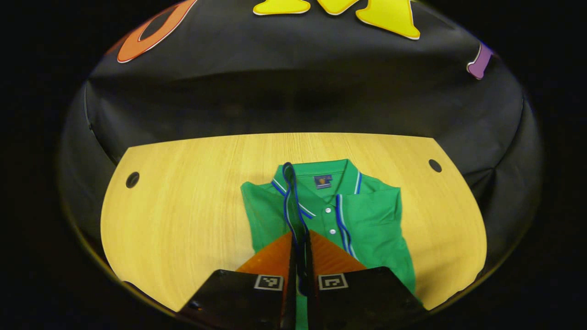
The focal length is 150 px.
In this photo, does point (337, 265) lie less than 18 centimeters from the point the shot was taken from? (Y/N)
Y
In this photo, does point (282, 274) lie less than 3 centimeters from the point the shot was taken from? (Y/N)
N
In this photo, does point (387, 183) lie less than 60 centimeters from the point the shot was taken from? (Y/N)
Y
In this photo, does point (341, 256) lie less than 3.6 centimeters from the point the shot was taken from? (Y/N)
N
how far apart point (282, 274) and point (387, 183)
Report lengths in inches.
11.4 inches
